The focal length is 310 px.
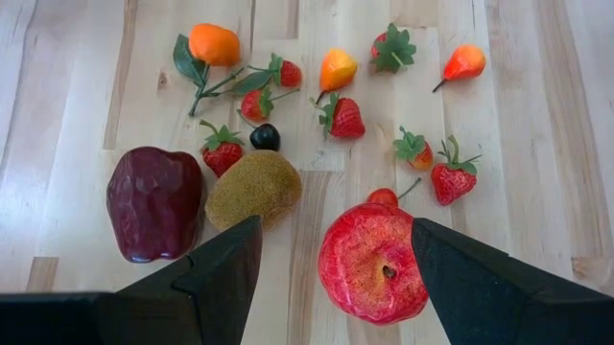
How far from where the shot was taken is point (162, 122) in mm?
281

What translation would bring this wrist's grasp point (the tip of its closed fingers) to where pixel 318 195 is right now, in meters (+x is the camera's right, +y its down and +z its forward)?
(-0.003, -0.002, 0.151)

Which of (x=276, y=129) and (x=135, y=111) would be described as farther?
(x=135, y=111)

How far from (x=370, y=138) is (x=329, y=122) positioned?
0.140ft

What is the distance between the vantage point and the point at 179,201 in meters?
0.22

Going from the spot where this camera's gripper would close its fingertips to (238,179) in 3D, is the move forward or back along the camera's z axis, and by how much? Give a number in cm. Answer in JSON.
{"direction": "forward", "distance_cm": 10.5}

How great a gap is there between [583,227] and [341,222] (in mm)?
204

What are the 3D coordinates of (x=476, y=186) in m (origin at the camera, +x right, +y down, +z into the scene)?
(0.138, 0.009, 0.256)

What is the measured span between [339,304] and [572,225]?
0.20 meters

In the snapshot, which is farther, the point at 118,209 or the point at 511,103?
the point at 511,103

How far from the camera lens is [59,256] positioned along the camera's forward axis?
26.0cm

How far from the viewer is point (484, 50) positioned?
0.924 ft

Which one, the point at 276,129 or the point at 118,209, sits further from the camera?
the point at 276,129

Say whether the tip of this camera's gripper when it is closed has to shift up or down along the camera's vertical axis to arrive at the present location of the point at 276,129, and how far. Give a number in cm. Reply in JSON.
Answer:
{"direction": "up", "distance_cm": 5.7}

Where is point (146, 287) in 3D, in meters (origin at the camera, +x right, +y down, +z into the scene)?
(-0.032, 0.022, 0.060)

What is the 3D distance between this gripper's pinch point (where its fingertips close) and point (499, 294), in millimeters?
54

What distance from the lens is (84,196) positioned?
270 millimetres

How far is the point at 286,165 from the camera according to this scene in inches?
8.96

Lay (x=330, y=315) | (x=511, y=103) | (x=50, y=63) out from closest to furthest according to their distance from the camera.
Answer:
(x=330, y=315)
(x=511, y=103)
(x=50, y=63)

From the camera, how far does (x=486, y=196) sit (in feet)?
0.83

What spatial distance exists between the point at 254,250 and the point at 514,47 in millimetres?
310

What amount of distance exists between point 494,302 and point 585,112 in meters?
0.29

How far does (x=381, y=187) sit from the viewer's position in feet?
0.85

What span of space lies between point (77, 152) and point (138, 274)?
0.13 meters

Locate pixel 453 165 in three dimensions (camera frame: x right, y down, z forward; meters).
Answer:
(0.110, -0.008, 0.237)

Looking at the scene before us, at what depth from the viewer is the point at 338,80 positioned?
265mm

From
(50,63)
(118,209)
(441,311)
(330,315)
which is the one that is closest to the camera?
(441,311)
